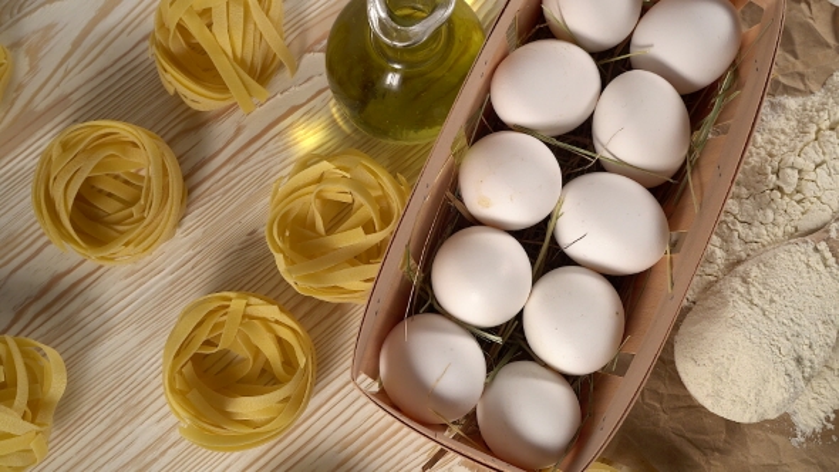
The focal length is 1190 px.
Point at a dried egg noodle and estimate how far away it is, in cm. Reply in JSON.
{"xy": [236, 371], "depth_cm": 59.7}
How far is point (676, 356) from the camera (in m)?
0.59
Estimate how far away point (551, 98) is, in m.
0.52
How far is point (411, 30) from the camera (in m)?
0.51
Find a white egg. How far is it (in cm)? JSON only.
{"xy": [642, 127], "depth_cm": 51.9}
